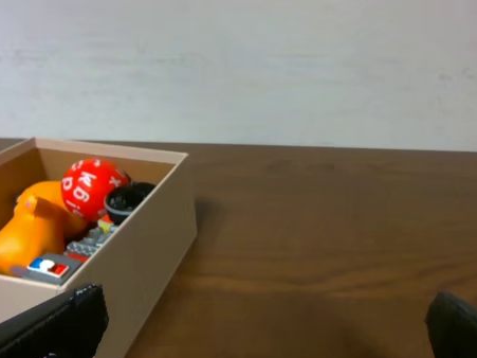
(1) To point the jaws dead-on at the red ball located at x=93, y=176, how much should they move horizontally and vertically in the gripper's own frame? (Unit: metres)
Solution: left by 0.160 metres, down by 0.050 metres
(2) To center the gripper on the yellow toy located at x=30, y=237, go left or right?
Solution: left
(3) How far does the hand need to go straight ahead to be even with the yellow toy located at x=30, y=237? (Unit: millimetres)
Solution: 168 millimetres
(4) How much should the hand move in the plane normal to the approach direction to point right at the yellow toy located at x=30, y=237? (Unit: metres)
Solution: left by 0.195 metres, down by 0.083 metres
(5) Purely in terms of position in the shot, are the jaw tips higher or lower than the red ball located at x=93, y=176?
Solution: lower
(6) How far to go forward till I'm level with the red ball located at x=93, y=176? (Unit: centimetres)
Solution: 22.2 centimetres
